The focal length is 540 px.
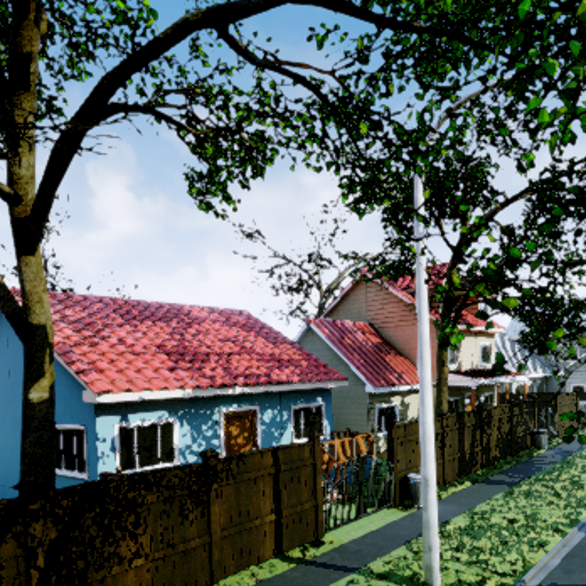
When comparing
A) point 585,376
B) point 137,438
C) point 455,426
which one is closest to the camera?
point 137,438

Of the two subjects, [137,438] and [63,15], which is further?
[137,438]

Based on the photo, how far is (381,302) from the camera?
29.2 m

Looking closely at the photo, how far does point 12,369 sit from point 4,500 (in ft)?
34.3

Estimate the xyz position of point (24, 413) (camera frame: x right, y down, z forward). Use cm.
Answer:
(-440, 203, 874)

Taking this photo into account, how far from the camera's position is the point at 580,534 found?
1224cm

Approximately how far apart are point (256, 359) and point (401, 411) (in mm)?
9570

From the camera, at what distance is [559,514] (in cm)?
1375

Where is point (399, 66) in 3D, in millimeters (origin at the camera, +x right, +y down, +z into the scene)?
(2870, -5790, 15576)

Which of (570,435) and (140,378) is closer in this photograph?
(570,435)

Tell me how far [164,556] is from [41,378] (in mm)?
3739

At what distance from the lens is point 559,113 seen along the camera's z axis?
14.9 feet

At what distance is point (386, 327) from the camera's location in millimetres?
28790

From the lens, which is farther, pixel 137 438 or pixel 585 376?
pixel 585 376

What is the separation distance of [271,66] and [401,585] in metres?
8.82

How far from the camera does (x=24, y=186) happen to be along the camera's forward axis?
922 centimetres

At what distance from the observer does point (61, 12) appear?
11.9m

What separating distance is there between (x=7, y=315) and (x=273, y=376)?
401 inches

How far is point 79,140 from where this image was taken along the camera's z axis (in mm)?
8184

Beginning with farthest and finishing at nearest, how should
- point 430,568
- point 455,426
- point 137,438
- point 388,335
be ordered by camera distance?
1. point 388,335
2. point 455,426
3. point 137,438
4. point 430,568

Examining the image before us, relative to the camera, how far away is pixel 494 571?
1002cm

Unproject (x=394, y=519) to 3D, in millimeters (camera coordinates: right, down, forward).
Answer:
(2805, 6253, 13846)

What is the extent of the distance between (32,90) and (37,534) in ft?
22.4
